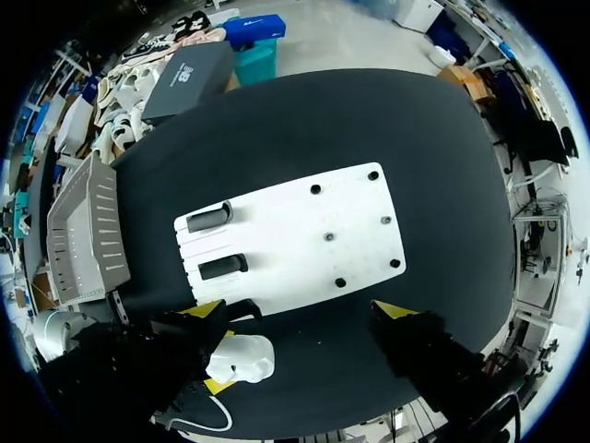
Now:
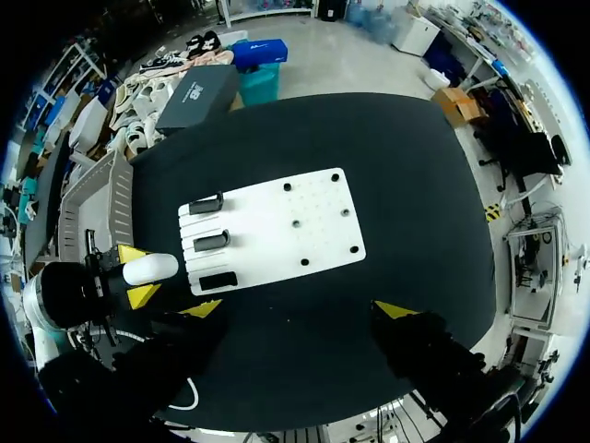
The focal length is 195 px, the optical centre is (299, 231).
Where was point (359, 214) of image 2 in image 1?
[399, 220]
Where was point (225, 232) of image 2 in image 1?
[238, 255]
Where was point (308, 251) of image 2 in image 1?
[343, 269]
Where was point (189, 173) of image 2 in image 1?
[183, 173]
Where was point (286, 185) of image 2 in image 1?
[314, 187]
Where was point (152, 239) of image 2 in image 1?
[148, 259]
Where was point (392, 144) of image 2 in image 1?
[428, 133]
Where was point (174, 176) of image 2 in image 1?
[165, 179]
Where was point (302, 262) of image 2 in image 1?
[338, 283]
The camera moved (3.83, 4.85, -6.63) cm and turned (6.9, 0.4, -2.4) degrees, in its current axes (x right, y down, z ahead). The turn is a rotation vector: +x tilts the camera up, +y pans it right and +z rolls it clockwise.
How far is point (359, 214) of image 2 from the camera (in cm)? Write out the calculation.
In image 1: (399, 220)
Lens distortion: too large to triangulate
Estimated depth ≈ 31.5 cm
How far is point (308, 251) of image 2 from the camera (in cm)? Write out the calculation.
In image 1: (343, 269)
Lens distortion: small
Without the rotation = (343, 269) rotated by (-6.9, -0.4, 2.4) degrees = (341, 296)
Parallax in y = 296 - 251 = 45 px
Pixels from centre = 296 - 231 = 65 px
Depth = (focal length * move down - pixels from centre * move ahead) / parallax = (195 * 4.85 - 65 * (-6.63)) / 45 = (945.75 - (-430.95)) / 45 = 1376.7 / 45 = 30.6 cm
